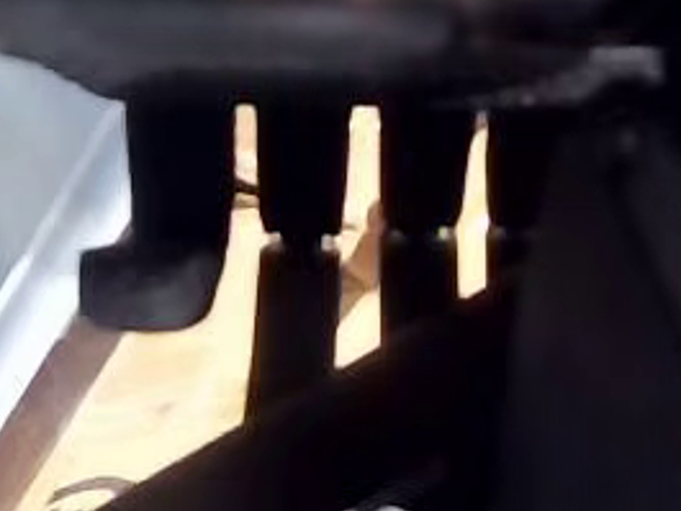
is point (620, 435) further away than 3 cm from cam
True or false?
True.
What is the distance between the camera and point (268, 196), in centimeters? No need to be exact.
Around 13 cm.
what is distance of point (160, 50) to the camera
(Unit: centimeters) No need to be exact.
7 cm or so.
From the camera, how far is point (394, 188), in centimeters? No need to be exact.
It's 13 cm away.
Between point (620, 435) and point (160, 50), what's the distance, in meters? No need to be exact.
It comes to 0.05 m.
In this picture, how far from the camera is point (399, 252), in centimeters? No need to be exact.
Roughly 14 cm.
